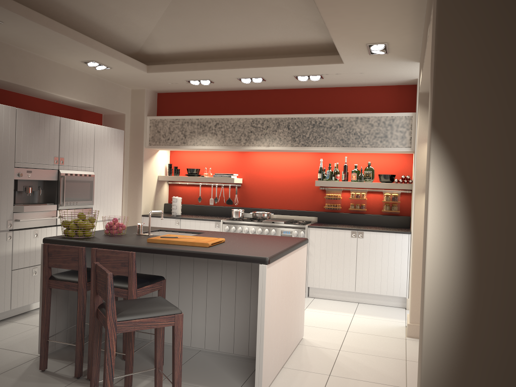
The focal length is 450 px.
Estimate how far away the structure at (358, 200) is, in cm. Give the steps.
Edges: (358, 189), (358, 212)
Physical span ≈ 35.0 cm
Span in the image = 212 - 189 = 23 px
Distance from the camera = focal length · physical span / span in the image = 450 · 35.0 / 23 = 684.8 cm
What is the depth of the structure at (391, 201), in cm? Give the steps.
Edges: (391, 190), (391, 213)
Physical span ≈ 33.4 cm
Span in the image = 213 - 190 = 23 px
Distance from the camera = focal length · physical span / span in the image = 450 · 33.4 / 23 = 653.5 cm
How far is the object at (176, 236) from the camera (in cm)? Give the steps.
Edges: (160, 236), (192, 236)
Physical span ≈ 28.6 cm
Span in the image = 192 - 160 = 32 px
Distance from the camera = focal length · physical span / span in the image = 450 · 28.6 / 32 = 402.2 cm
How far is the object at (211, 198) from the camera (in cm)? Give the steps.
Edges: (212, 184), (212, 205)
Physical span ≈ 36.1 cm
Span in the image = 205 - 184 = 21 px
Distance from the camera = focal length · physical span / span in the image = 450 · 36.1 / 21 = 773.6 cm
